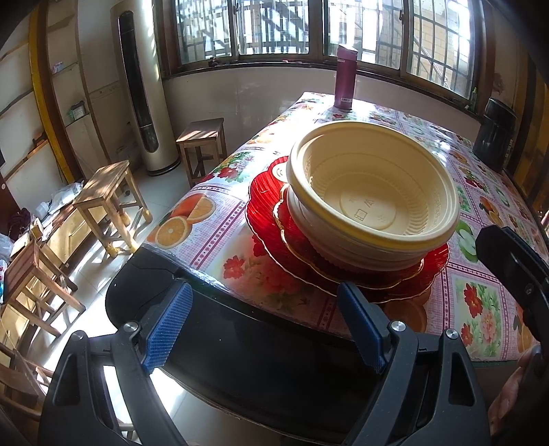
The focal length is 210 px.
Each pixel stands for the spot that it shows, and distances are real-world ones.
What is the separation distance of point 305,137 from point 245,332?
0.537 feet

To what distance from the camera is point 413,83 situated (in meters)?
0.924

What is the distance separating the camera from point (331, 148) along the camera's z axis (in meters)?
0.183

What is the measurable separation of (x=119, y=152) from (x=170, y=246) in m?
1.926

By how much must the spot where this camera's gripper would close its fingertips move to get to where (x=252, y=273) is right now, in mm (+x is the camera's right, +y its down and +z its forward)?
(-10, 8, 52)

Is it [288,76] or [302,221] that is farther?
[288,76]

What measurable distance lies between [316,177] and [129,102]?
6.064 feet

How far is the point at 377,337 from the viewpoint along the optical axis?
64mm

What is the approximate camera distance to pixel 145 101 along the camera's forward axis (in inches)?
50.51

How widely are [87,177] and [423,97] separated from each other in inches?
101.13

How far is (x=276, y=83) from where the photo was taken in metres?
1.267

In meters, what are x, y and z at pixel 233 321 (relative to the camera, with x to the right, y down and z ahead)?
(-0.024, 0.076, 0.152)

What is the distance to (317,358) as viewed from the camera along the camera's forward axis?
129 mm

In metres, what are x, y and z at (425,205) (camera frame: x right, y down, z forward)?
(0.143, -0.017, 0.147)

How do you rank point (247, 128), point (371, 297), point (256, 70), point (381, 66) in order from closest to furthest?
point (371, 297)
point (381, 66)
point (256, 70)
point (247, 128)

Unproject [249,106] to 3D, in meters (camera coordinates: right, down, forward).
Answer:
(-0.110, -0.924, 1.464)

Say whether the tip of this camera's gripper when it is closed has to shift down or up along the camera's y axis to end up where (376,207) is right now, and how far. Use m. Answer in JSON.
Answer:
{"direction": "up", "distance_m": 0.050}

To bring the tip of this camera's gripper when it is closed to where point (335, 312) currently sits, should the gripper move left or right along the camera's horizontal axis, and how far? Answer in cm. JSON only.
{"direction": "right", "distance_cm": 5.8}

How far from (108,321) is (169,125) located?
1633 mm

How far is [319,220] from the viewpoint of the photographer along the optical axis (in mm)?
123

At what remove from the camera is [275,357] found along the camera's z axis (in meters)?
0.132

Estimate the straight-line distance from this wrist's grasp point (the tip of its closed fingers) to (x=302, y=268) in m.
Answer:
0.034

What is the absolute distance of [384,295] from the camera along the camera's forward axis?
0.132m

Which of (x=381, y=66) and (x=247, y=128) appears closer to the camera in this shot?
(x=381, y=66)

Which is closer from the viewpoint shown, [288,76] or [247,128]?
[288,76]

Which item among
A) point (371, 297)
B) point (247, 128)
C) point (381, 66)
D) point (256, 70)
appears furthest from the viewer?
point (247, 128)

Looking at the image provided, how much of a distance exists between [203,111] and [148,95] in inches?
20.51
